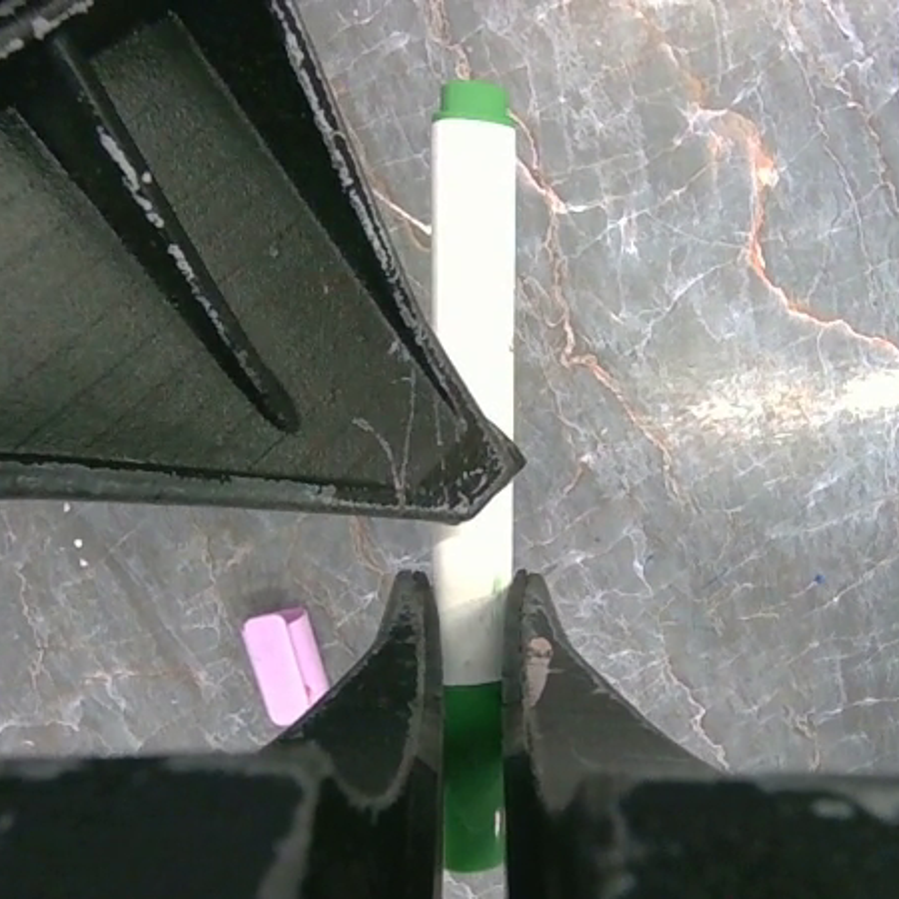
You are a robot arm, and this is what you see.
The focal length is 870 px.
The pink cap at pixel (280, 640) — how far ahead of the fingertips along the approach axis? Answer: It's 2.6 in.
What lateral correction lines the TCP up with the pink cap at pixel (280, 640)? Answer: I'd say 2.7 in to the left.
